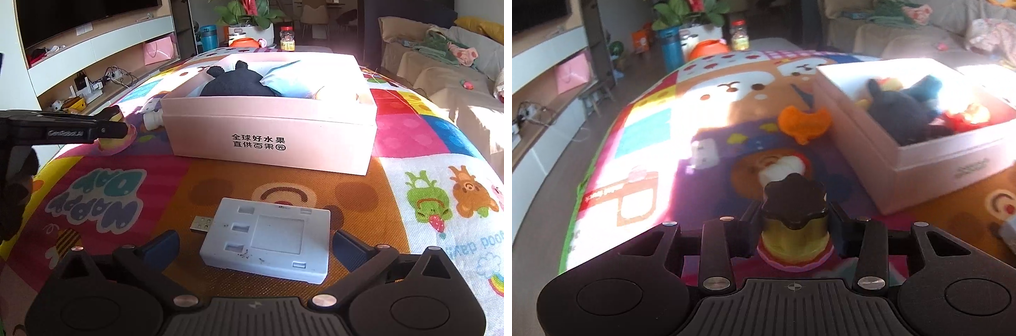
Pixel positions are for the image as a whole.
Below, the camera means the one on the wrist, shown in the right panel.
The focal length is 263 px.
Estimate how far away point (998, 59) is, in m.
0.856
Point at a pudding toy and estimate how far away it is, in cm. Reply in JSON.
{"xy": [794, 221], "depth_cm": 11.7}
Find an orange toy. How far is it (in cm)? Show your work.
Position in the image: (803, 123)
Edge pixels: (777, 123), (829, 127)
Size in the image = √((829 - 777)² + (127 - 123)²) = 52 px
Real size ≈ 6.0 cm
Distance from the camera = focal length · real size / size in the image = 263 · 6.0 / 52 = 30.3 cm
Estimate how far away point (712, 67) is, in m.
0.500
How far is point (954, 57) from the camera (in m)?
0.939
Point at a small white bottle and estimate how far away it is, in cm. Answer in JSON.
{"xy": [704, 154], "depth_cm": 29.4}
